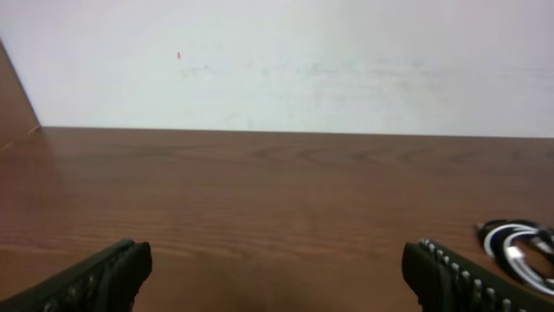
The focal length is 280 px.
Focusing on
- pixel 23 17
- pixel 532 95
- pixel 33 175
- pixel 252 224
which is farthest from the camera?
pixel 532 95

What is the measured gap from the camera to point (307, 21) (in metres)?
0.529

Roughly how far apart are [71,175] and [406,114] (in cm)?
67.5

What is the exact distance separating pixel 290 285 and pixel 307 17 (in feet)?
1.503

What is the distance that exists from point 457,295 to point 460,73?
640 mm

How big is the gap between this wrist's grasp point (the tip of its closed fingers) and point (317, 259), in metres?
0.279

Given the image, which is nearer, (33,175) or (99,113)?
(33,175)

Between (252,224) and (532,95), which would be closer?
(252,224)

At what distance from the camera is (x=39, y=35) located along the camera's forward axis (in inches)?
21.48

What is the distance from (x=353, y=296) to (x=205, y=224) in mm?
215

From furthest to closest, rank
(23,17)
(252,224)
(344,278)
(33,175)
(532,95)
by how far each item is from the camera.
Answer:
1. (532,95)
2. (23,17)
3. (33,175)
4. (252,224)
5. (344,278)

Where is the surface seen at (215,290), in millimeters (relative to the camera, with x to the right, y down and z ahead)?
(-72, 150, 313)

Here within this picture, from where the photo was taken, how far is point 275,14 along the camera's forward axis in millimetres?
523

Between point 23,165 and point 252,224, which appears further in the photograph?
point 23,165

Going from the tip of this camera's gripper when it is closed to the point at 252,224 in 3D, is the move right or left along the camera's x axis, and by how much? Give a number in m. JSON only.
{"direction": "left", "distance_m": 0.037}

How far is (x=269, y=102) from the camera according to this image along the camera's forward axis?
61.2 cm

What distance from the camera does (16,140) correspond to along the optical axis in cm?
58.7

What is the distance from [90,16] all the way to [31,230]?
0.394 metres

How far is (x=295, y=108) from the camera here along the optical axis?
2.032ft

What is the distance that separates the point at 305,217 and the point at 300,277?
0.335ft

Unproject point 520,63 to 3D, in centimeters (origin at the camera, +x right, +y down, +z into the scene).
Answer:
(49.3, -18.9, 56.9)

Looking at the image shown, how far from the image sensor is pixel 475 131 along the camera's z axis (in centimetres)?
64.8

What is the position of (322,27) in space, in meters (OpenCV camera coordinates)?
(0.082, -0.246, 0.535)

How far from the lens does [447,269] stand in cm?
7.7

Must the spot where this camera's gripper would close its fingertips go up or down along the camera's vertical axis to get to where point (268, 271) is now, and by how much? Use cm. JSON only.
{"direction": "down", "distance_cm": 10.4}

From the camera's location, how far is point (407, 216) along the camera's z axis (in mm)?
423

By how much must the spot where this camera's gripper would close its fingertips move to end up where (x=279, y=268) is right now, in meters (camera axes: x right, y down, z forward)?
(0.001, 0.102, 0.245)
